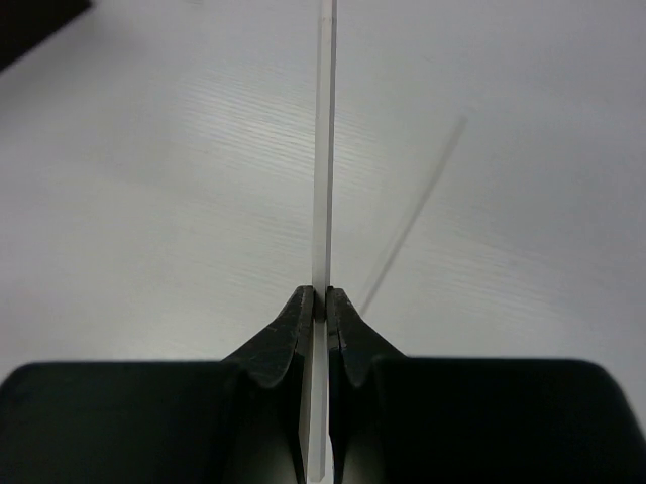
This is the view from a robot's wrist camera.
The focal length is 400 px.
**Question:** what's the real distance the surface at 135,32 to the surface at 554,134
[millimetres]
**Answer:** 350

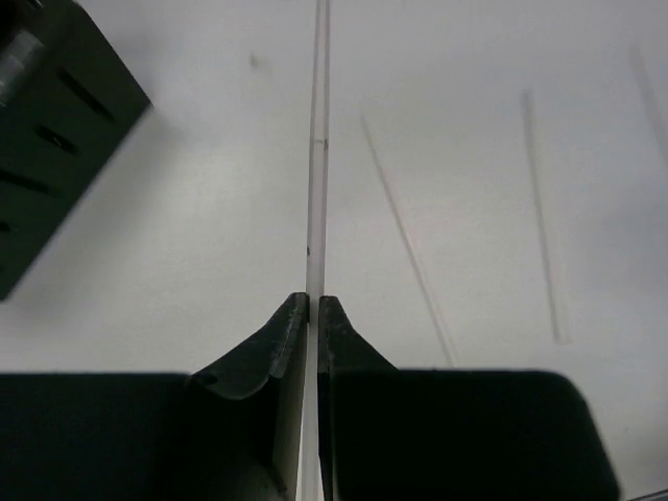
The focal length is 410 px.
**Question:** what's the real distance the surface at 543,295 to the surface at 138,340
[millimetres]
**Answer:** 330

